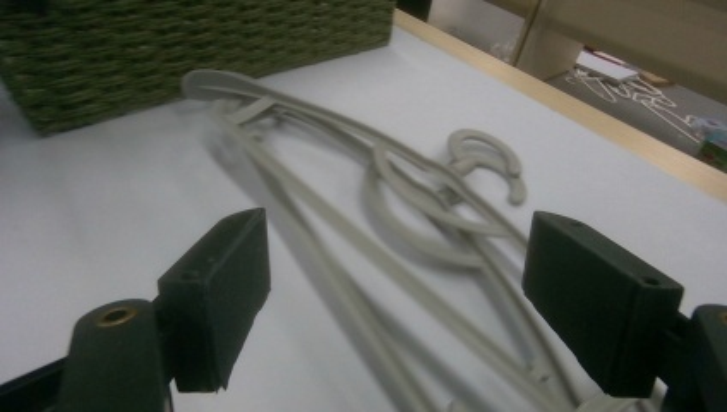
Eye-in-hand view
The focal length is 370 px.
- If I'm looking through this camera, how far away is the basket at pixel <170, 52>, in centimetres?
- ~31.6 centimeters
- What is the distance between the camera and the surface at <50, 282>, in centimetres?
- ~20.8 centimeters
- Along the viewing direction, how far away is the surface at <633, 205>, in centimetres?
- ~29.8 centimeters
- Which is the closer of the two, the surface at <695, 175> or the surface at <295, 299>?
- the surface at <295, 299>
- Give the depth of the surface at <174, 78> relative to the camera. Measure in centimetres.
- ~32.9 centimeters
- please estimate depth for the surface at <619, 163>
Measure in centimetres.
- ~33.7 centimeters
